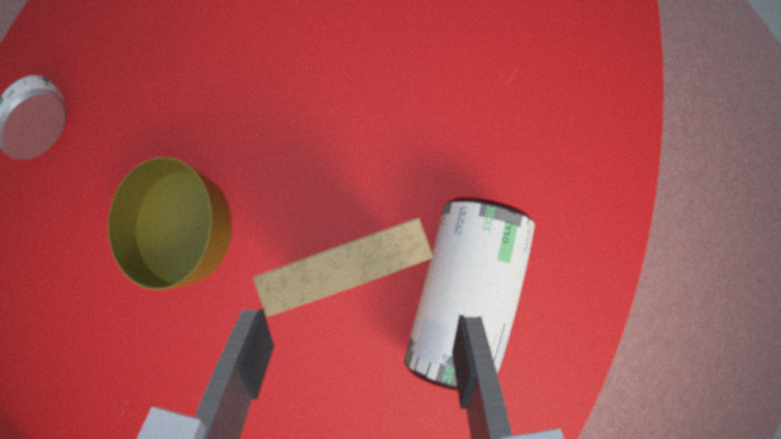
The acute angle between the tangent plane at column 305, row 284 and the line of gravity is 90°.
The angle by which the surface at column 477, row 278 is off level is 17°.
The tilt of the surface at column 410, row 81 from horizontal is 0°.
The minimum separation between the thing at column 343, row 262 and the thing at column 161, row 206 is 5.7 cm.
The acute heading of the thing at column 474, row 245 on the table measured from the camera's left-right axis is 75°.
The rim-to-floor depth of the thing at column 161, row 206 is 3.7 cm.
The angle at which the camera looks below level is 82°.
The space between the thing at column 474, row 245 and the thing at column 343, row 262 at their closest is 1.8 cm.
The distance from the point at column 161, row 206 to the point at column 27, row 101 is 18.6 cm.
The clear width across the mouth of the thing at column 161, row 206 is 9.2 cm.
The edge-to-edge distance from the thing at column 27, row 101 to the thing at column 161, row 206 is 15.0 cm.
